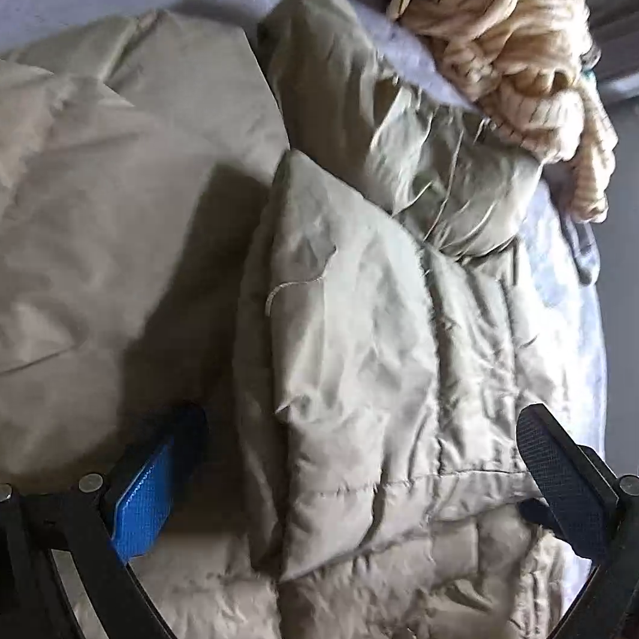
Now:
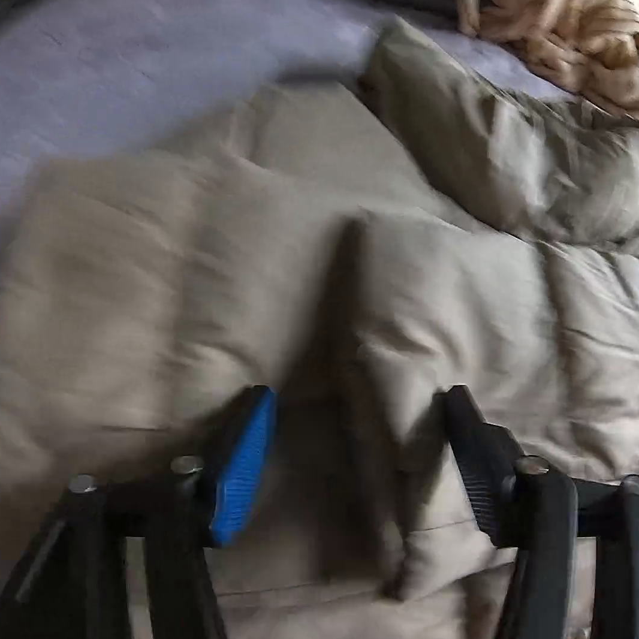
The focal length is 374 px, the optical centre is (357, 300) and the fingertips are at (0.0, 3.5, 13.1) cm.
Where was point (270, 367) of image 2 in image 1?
[99, 337]
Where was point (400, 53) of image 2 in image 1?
[316, 14]
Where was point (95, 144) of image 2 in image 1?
out of view
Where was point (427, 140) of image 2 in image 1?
[307, 108]
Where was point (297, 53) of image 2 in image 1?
out of view
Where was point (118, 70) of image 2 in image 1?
out of view
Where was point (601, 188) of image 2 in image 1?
[473, 203]
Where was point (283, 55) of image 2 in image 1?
out of view
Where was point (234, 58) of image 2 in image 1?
out of view
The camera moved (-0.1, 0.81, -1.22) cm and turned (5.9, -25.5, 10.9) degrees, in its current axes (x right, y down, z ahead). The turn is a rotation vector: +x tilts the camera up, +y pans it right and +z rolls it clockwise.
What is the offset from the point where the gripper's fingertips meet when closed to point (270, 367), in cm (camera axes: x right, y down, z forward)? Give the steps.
Same point in image 1: (99, 337)
Lens distortion: too large to triangulate
Depth by eye ≈ 11.8 cm
Right of the camera ≈ -2.9 cm
Down from the camera ≈ 2.2 cm
Offset = (right, down, depth) - fingertips = (-2.9, 2.2, 11.8) - (0.0, 3.5, 13.1) = (-2.9, -1.3, -1.3) cm
Between the fingers? maybe
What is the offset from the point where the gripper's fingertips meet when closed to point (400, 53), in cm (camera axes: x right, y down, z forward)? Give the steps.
Same point in image 1: (316, 14)
Lens distortion: too large to triangulate
Depth by eye ≈ 17.2 cm
Right of the camera ≈ 2.3 cm
Down from the camera ≈ -13.6 cm
Offset = (right, down, depth) - fingertips = (2.3, -13.6, 17.2) - (0.0, 3.5, 13.1) = (2.3, -17.1, 4.1) cm
Between the fingers? no
